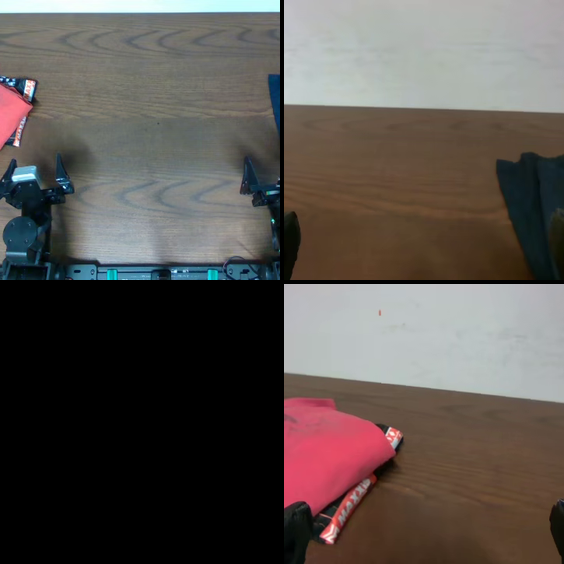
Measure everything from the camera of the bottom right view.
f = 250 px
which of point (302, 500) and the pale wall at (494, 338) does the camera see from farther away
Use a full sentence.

When point (302, 500) and the pale wall at (494, 338) are compared by camera distance, the farther is the pale wall at (494, 338).

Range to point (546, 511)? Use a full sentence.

The range from the camera to point (546, 511) is 12.2 in.

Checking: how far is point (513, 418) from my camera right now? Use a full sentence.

Seen from the camera, point (513, 418) lies at a depth of 20.1 in.

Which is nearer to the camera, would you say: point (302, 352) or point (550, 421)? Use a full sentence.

Between point (302, 352) and point (550, 421), the one that comes first in depth is point (550, 421).

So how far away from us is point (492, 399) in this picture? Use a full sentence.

Point (492, 399) lies at roughly 23.0 in from the camera.

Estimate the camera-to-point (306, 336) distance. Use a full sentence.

Measured from the camera, point (306, 336) is 24.2 in away.

